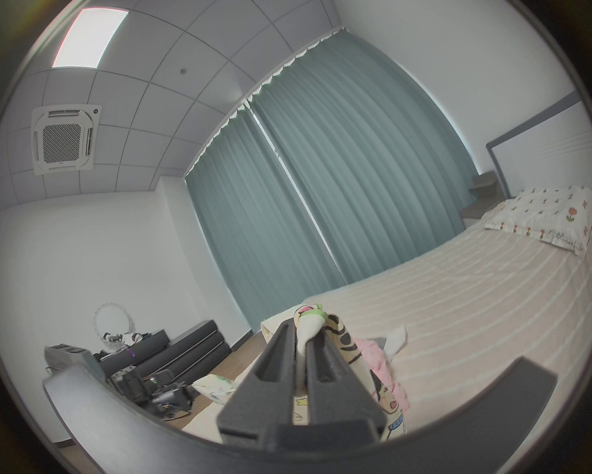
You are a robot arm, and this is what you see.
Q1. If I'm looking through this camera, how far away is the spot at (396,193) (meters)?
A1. about 1.223 m

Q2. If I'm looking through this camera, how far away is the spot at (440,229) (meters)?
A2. about 1.101 m

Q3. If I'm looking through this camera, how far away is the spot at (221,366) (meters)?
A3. about 1.526 m

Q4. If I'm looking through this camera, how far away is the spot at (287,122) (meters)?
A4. about 1.503 m

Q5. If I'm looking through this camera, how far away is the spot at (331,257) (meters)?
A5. about 1.548 m

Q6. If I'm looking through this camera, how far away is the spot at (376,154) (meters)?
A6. about 1.229 m

